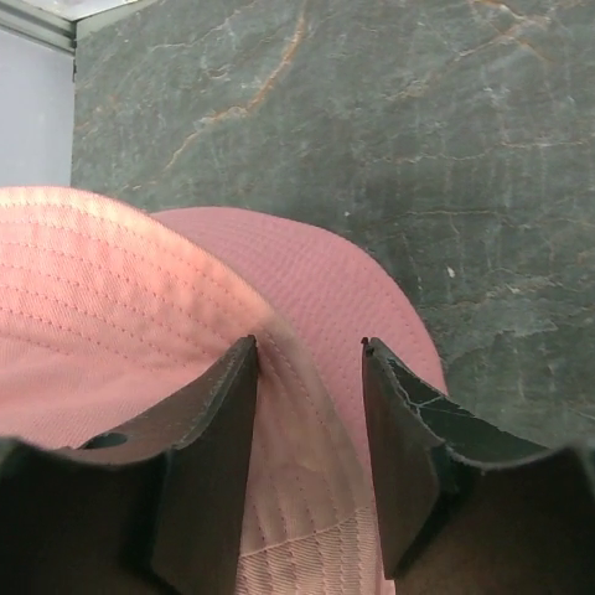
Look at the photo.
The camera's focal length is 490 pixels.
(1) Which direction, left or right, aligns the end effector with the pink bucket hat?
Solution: left
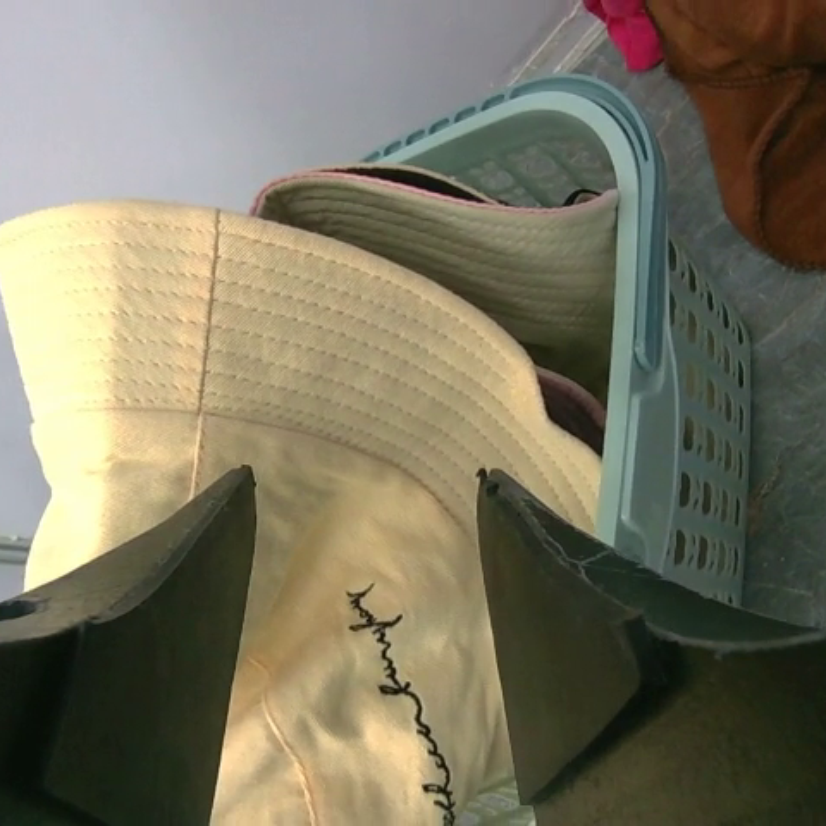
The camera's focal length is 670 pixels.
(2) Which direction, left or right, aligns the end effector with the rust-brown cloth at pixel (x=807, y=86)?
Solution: right
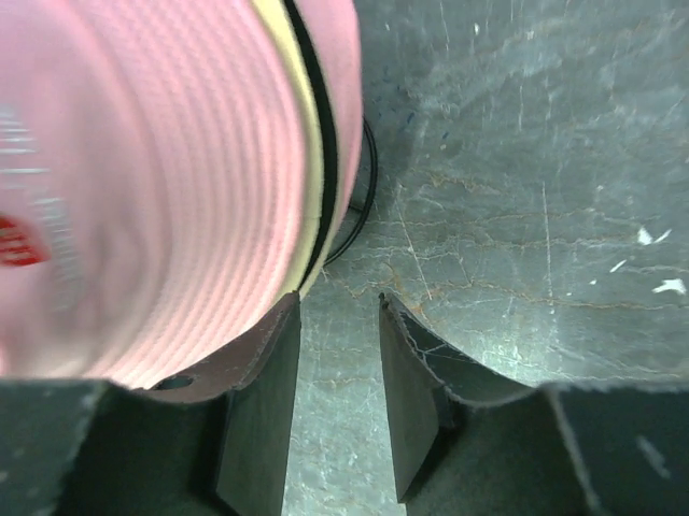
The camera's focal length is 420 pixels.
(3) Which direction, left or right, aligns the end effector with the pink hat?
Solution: left
